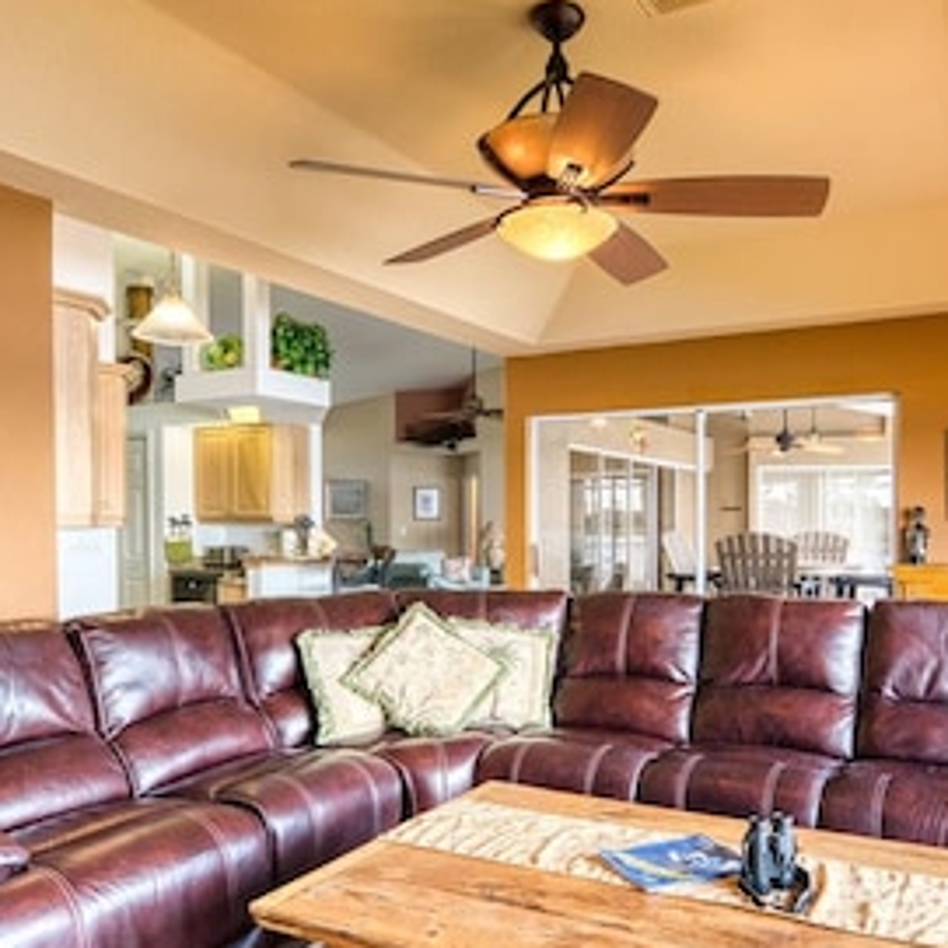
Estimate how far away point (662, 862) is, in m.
2.02
